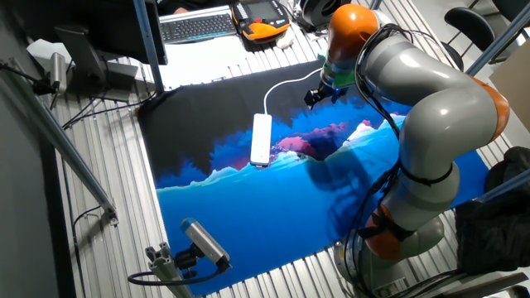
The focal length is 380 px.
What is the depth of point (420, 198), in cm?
85.1
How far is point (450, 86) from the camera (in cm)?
77.9
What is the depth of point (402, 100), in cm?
85.9
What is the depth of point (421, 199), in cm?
85.1
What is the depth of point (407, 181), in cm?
86.1
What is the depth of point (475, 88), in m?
0.741
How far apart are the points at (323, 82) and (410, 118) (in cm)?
49.7
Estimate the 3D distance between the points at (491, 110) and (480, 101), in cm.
2.6
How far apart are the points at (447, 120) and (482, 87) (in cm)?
13.1
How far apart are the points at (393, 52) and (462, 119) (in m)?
0.235
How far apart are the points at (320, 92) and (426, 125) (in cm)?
56.2
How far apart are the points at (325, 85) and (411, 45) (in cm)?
37.0
